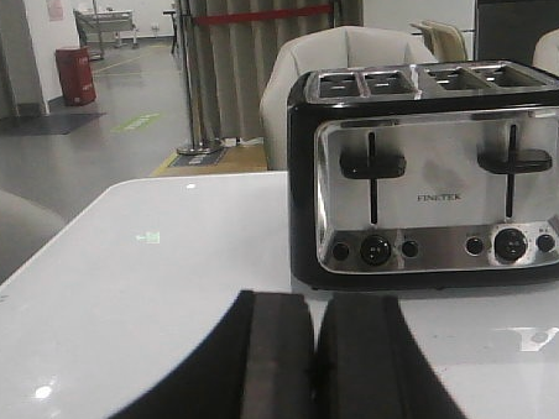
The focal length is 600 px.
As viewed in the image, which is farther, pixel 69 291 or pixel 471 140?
pixel 69 291

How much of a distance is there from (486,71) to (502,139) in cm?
16.5

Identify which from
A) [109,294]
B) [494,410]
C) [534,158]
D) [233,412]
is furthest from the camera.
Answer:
[109,294]

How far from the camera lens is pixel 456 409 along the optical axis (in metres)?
0.083

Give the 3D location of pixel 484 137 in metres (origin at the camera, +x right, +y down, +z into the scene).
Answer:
(0.167, -0.059, 0.486)

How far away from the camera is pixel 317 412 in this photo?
89mm

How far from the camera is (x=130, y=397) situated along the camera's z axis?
1.458 ft

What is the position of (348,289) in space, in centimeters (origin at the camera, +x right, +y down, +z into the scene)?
(6.2, 7.2, 54.1)

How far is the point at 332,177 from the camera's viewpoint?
0.506 metres

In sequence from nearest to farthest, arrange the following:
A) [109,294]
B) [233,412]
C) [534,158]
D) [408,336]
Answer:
[233,412] < [408,336] < [534,158] < [109,294]

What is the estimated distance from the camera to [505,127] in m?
0.482

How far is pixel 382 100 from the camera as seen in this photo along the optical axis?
0.490 metres

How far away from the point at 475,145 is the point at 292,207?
0.533 feet

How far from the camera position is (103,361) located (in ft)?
1.609

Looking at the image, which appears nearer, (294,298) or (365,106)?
(294,298)

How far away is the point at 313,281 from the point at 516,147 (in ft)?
0.682

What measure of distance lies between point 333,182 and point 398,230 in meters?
0.073

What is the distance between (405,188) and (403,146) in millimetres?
37

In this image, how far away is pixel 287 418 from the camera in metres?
0.082

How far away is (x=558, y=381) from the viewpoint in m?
0.412

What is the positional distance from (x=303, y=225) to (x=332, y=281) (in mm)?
57

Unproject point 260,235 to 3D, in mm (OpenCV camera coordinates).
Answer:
(-22, 30, 708)

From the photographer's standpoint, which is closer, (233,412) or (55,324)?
(233,412)
